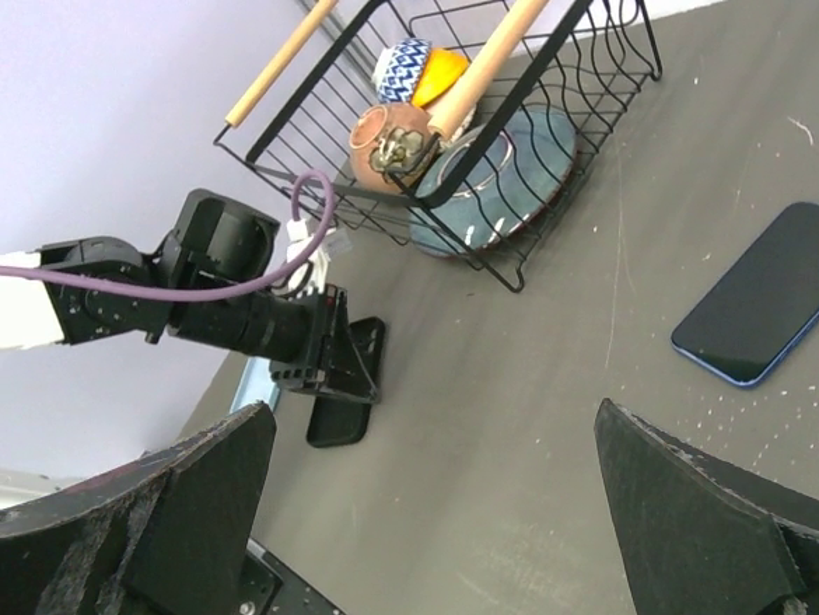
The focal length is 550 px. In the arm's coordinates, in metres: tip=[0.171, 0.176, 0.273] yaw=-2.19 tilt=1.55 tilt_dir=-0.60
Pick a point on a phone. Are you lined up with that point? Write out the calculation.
Phone: at (816, 248)
Where the gripper would land if it went straight down: (690, 607)
Gap right in the picture: about 0.148 m
Gap up in the picture: about 0.210 m
Picture right, in the arm's axes = (cos(yaw), sin(yaw)) = (cos(-2.19), sin(-2.19)) = (-0.580, -0.814)
Picture up, in the arm's axes = (-sin(yaw), cos(yaw)) = (0.814, -0.580)
Move = gap right * picture right + gap up * picture up = 0.148 * (-0.580, -0.814) + 0.210 * (0.814, -0.580) = (0.085, -0.242) m
New position = tip + move = (0.171, 0.176) + (0.085, -0.242) = (0.256, -0.066) m
Length of the move = sqrt(0.085^2 + (-0.242)^2) = 0.256 m
Lined up (within 0.02 m)? 0.256 >= 0.02, so no
